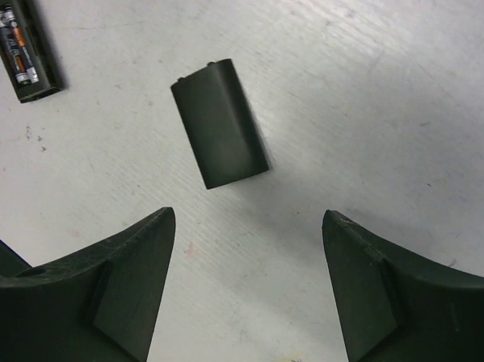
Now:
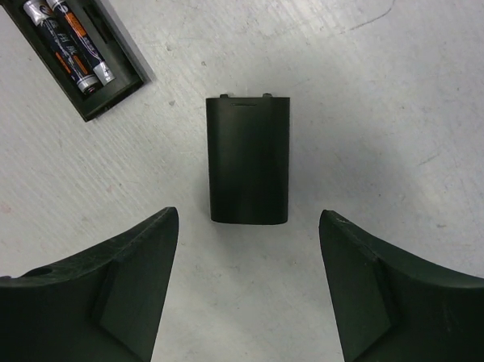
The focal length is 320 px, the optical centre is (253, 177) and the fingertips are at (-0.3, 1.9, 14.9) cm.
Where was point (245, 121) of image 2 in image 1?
[202, 92]
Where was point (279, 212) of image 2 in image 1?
[258, 160]
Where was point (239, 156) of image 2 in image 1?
[209, 124]
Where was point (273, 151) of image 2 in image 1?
[233, 109]
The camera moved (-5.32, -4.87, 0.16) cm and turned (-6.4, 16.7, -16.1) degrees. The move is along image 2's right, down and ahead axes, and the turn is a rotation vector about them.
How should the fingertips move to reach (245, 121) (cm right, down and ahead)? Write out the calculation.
In image 1: (202, 92)
Lens distortion: small
With the camera's turn undone = (202, 92) rotated by (6.4, -16.7, 16.1) degrees = (131, 17)
Disparity in x = 131 − 245 = -114 px
Pixels from centre = 131 − 253 = -122 px
Depth = (focal length × move right − pixels from centre × move ahead) / disparity = (320 × (-5.32) − (-122) × 0.16) / (-114) = (-1702.4 − (-19.52)) / (-114) = -1682.88 / (-114) = 14.8 cm
Right of the camera = (x − centre x) × depth / focal length = (245 − 253) × 14.8 / 320 = -0.4 cm
Down from the camera = (y − centre y) × depth / focal length = (121 − 177) × 14.8 / 320 = -2.6 cm
From the fingertips = (right, down, depth) − fingertips = (-0.4, -2.6, 14.8) − (-0.3, 1.9, 14.9) = (-0.1, -4.5, -0.1) cm
Would closing now pinch that exact spot? no
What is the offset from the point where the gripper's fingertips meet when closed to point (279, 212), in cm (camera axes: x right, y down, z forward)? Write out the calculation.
In image 1: (258, 160)
Lens distortion: small
With the camera's turn undone = (258, 160) rotated by (6.4, -16.7, 16.1) degrees = (173, 111)
Disparity in x = 173 − 279 = -106 px
Pixels from centre = 173 − 253 = -80 px
Depth = (focal length × move right − pixels from centre × move ahead) / disparity = (320 × (-5.32) − (-80) × 0.16) / (-106) = (-1702.4 − (-12.8)) / (-106) = -1689.6 / (-106) = 15.9 cm
Right of the camera = (x − centre x) × depth / focal length = (279 − 253) × 15.9 / 320 = 1.3 cm
Down from the camera = (y − centre y) × depth / focal length = (212 − 177) × 15.9 / 320 = 1.7 cm
From the fingertips = (right, down, depth) − fingertips = (1.3, 1.7, 15.9) − (-0.3, 1.9, 14.9) = (1.6, -0.2, 1.0) cm
Would closing now pinch that exact spot? maybe
